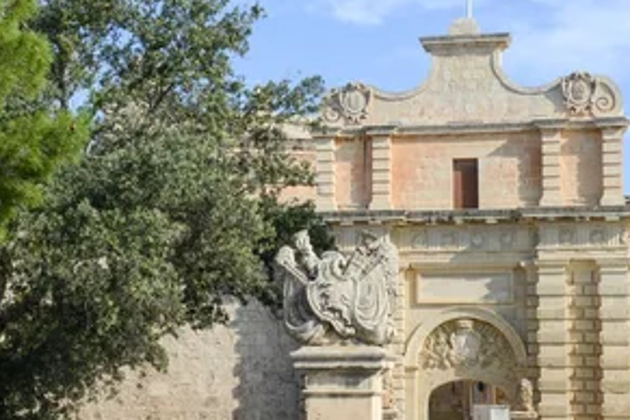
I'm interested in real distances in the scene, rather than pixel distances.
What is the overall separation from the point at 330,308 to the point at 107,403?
785 inches

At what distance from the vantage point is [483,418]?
40.3m

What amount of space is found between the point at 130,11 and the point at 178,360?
1006 cm

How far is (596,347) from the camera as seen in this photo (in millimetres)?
25048

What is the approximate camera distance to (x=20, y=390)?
630 inches

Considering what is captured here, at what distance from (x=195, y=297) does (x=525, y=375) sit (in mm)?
9711

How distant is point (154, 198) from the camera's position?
1578 centimetres

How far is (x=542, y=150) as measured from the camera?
25.3 metres

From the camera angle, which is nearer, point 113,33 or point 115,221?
point 115,221

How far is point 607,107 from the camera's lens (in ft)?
82.7

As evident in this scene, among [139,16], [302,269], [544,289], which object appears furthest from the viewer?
[544,289]

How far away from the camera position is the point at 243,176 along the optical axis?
2312 centimetres

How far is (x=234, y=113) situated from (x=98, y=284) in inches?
311

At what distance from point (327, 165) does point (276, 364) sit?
4989 millimetres

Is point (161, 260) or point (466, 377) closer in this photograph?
point (161, 260)

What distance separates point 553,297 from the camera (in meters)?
25.0

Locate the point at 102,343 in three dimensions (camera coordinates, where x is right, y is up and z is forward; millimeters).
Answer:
(-2686, -1688, 15580)

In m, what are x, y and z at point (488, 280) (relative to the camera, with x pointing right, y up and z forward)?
(3.51, -1.43, 25.62)

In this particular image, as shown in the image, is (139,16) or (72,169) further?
(139,16)

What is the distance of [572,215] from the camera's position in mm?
24886

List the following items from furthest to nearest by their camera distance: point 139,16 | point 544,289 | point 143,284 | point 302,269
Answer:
point 544,289
point 139,16
point 143,284
point 302,269

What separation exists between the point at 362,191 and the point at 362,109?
5.59ft

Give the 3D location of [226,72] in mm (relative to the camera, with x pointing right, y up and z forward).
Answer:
(-1518, 2347, 21230)
